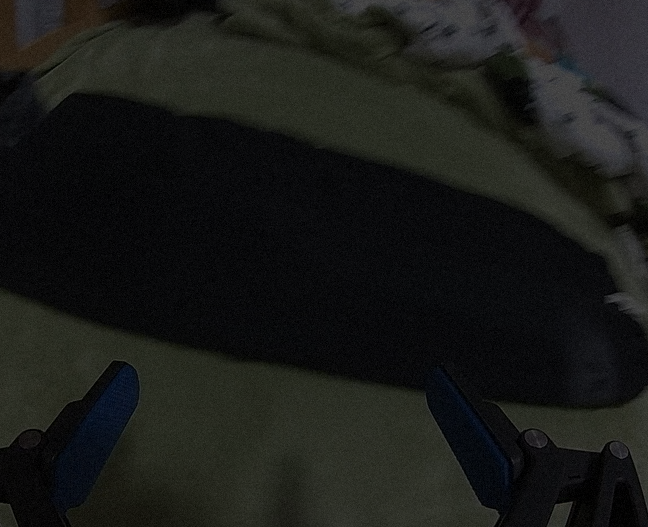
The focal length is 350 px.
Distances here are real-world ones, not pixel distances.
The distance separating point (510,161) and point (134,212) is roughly 73.9 cm.
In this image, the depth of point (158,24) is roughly 60.9 cm.
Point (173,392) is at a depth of 20.6 cm.
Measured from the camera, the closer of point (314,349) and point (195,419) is point (195,419).
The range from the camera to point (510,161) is 67.5 cm.
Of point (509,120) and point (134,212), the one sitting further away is point (509,120).
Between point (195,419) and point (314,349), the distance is 9.7 cm.
